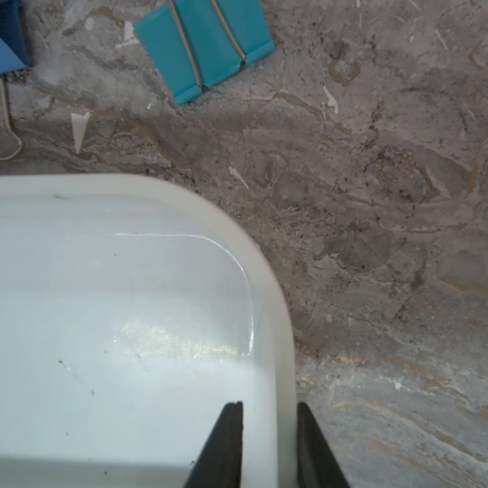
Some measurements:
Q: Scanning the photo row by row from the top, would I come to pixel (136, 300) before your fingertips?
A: Yes.
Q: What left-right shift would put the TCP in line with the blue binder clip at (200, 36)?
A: Looks like 3.1 cm left.
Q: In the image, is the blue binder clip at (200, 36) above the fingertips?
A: Yes.
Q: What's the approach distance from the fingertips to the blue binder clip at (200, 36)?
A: That'd be 8.7 cm.
